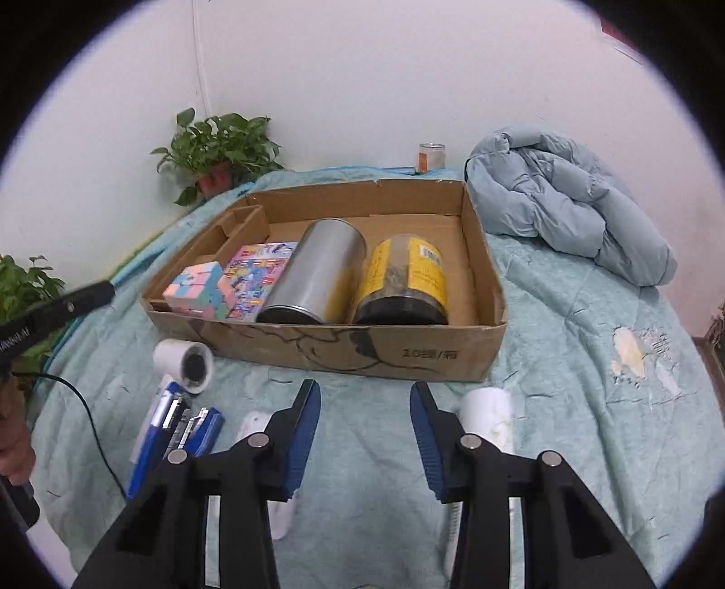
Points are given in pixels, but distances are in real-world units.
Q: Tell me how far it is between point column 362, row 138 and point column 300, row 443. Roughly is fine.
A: They're about 96 cm apart.
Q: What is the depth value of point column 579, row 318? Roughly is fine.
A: Point column 579, row 318 sits about 25 cm away.
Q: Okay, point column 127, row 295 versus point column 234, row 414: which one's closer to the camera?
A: Point column 234, row 414 is closer.
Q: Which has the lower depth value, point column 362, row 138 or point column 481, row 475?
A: Point column 481, row 475, it seems.
